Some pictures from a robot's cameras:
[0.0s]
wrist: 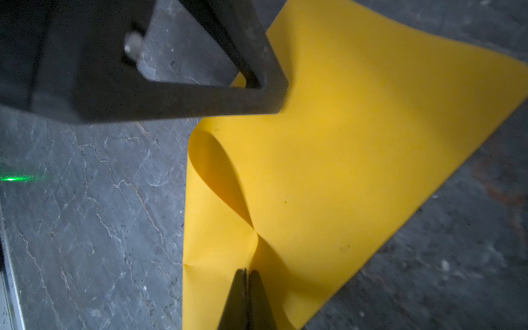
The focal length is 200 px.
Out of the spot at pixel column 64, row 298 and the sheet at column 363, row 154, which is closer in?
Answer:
the sheet at column 363, row 154
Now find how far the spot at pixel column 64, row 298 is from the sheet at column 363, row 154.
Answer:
21.9 centimeters
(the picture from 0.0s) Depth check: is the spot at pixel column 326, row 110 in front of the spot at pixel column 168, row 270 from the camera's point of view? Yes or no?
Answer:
yes
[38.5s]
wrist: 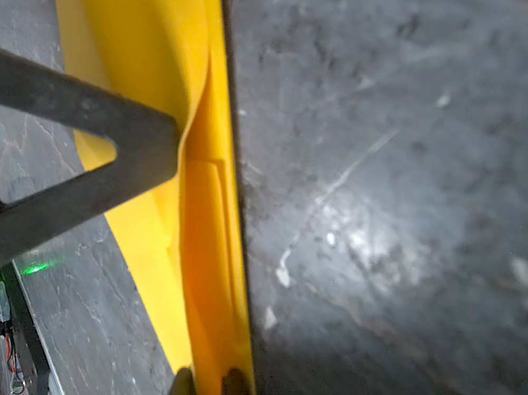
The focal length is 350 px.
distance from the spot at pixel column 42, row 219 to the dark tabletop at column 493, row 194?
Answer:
8.6 centimeters
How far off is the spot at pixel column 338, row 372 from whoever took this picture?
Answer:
7.4 centimeters
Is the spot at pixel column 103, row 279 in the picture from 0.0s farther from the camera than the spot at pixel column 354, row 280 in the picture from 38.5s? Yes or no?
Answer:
yes
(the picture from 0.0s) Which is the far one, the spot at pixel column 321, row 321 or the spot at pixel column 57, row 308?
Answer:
the spot at pixel column 57, row 308
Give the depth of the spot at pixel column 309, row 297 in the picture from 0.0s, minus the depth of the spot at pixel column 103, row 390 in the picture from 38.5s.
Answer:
-9.2 centimeters
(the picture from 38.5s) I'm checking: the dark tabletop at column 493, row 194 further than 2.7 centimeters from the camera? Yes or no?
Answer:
yes
